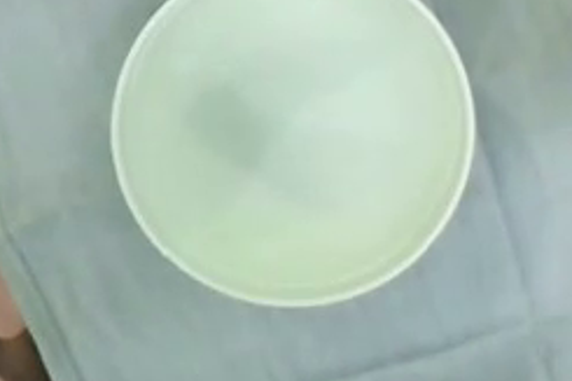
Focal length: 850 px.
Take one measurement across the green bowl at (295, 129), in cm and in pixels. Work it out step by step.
True size ~ 11.5 cm
Edge pixels: (110, 129), (475, 129)
Apparent size = 475 - 110 = 365 px
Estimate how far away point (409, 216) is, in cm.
27.5
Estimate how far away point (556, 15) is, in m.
0.286
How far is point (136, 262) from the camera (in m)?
0.336
